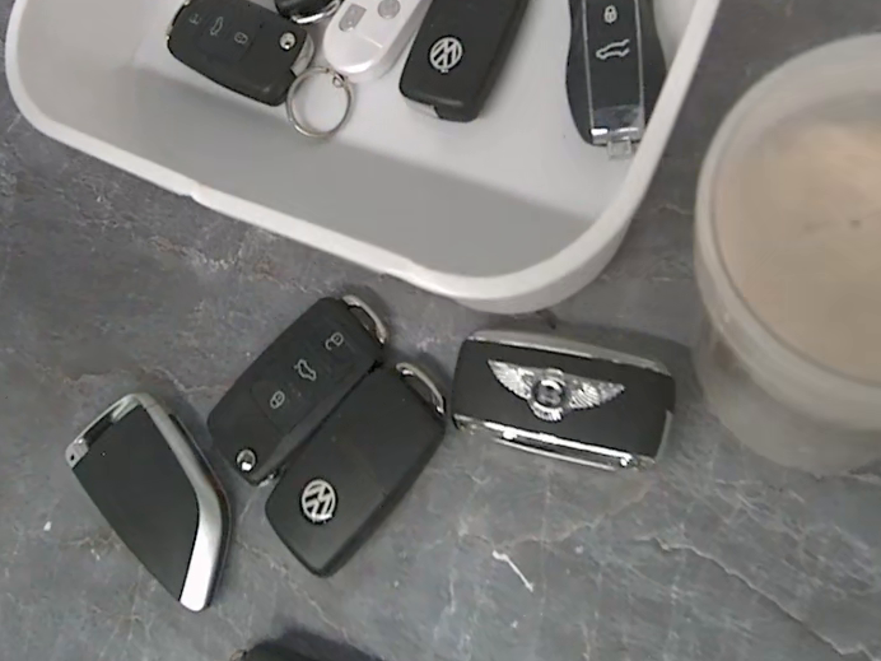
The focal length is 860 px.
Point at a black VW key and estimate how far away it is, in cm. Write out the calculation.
Pixel: (288, 392)
Endpoints: (222, 464), (367, 306)
Apparent size = sqrt((367 - 222)^2 + (464 - 306)^2) = 214 px
Physical size ≈ 7.1 cm
Depth = focal length * physical size / apparent size = 860 * 7.1 / 214 = 28.5 cm
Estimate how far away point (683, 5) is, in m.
0.29
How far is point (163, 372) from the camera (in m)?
0.34
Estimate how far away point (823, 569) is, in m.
0.24
